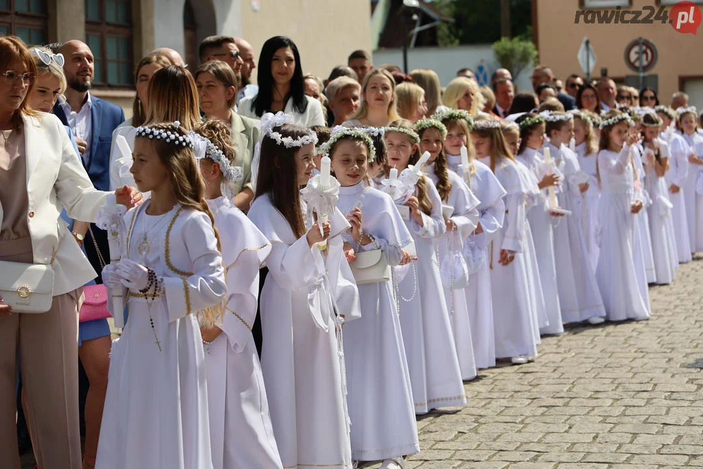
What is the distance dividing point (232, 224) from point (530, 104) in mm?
7799

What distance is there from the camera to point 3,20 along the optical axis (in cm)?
1402

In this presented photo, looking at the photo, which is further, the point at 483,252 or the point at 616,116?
the point at 616,116

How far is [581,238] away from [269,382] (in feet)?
21.3

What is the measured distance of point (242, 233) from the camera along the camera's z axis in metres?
5.09

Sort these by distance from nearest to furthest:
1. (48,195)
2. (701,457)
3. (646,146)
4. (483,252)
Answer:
(48,195), (701,457), (483,252), (646,146)

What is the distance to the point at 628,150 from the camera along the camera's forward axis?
1143 cm

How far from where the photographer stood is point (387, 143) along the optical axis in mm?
7301

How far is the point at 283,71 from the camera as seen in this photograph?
776cm

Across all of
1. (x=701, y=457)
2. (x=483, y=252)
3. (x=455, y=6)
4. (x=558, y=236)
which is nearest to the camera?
(x=701, y=457)

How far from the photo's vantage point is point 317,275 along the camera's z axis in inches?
214

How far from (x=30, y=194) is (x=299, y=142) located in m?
1.41

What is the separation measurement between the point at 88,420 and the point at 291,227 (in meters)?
1.57

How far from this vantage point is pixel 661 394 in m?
7.64

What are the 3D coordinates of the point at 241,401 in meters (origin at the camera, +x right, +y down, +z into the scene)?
(-0.52, 0.79, 5.08)

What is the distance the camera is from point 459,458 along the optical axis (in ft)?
20.4

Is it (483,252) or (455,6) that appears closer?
(483,252)

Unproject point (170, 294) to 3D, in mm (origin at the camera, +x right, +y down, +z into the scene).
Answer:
(-749, 249, 4449)

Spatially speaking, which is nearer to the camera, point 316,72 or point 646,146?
point 646,146

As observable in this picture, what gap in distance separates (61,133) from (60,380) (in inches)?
46.2

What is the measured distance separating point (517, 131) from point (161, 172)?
5823mm

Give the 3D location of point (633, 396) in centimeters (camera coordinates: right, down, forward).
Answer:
(199, 114, 761)

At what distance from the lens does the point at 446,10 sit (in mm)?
78125
